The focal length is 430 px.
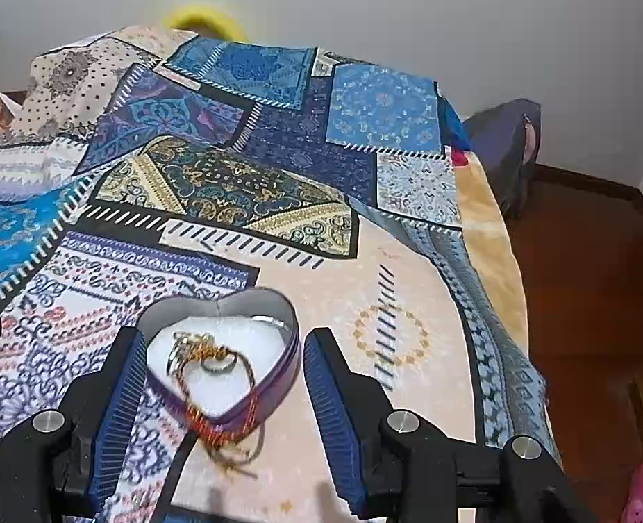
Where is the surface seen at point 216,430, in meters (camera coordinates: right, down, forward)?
(-0.048, 0.084, 0.197)

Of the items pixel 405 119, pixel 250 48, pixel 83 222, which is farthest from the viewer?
pixel 250 48

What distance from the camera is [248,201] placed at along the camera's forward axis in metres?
0.375

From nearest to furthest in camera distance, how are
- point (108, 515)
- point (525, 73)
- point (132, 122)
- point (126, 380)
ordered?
1. point (126, 380)
2. point (108, 515)
3. point (132, 122)
4. point (525, 73)

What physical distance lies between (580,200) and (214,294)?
1861 mm

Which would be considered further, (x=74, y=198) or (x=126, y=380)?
(x=74, y=198)

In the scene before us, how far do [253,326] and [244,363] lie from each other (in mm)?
36

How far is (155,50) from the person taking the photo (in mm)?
657

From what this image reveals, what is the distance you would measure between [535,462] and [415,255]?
325mm

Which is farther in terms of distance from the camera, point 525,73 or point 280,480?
point 525,73

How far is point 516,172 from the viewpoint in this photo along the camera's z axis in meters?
1.295

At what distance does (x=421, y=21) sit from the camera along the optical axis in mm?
1262

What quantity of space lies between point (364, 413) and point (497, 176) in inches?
54.05

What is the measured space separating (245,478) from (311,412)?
5.6 cm

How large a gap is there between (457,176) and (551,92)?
117.3 centimetres

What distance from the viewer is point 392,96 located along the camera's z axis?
696mm

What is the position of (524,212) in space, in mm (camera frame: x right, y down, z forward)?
(782, -168, 1493)

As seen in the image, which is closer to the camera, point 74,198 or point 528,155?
point 74,198

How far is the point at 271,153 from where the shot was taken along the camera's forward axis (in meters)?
0.599

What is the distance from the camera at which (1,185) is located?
47.2 centimetres

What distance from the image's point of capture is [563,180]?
1.691m

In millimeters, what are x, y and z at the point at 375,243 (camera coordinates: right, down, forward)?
(47, -15, 373)

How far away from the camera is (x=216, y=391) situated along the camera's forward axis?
0.724 ft
